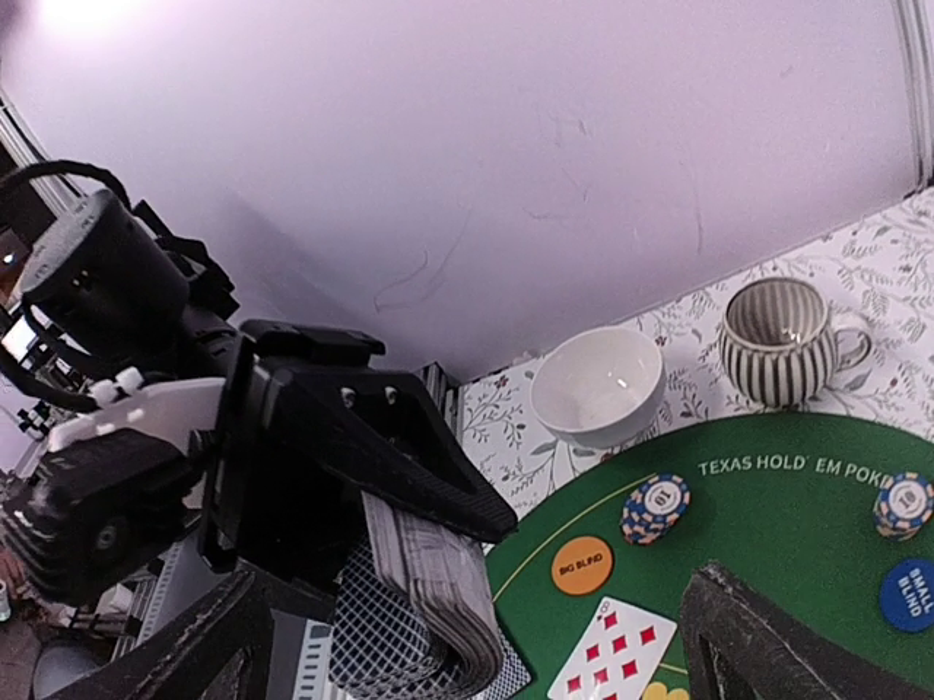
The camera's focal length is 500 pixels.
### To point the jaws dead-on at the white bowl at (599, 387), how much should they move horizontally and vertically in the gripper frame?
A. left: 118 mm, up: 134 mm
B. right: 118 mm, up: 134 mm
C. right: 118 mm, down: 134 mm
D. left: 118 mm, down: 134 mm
C

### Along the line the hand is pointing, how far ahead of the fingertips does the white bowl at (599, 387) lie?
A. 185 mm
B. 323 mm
B

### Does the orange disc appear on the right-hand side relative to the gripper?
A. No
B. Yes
B

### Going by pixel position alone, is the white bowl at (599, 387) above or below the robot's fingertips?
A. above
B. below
A

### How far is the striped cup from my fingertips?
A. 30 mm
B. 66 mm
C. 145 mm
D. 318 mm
D

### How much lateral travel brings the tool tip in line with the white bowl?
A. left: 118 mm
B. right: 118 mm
B

